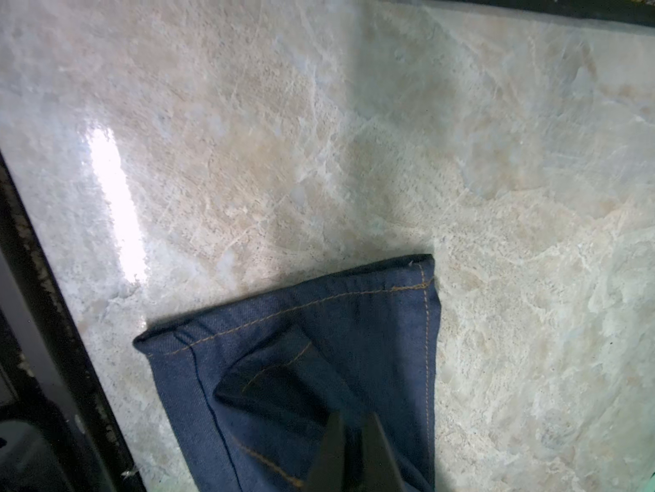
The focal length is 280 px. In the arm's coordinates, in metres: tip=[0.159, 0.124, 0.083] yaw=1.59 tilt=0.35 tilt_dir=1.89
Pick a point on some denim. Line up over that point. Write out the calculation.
Denim: pixel (308, 351)
Going straight down, the gripper lands at: (307, 310)
Gap right in the image ≈ -0.001 m
Gap up in the image ≈ -0.022 m
Image right, in the arm's axes = (cos(yaw), sin(yaw)) = (cos(1.59), sin(1.59)) = (-0.019, 1.000)
Image up, in the arm's axes = (-sin(yaw), cos(yaw)) = (-1.000, -0.019)
Move = gap right × image right + gap up × image up = -0.001 × (-0.019, 1.000) + (-0.022) × (-1.000, -0.019) = (0.022, -0.001) m
Target = tip + move = (0.159, 0.124) + (0.022, -0.001) = (0.181, 0.123) m
Distance to move = √(0.022² + (-0.001)²) = 0.022 m
Lined up to begin with (within 0.02 m)? 0.022 ≥ 0.02, so no
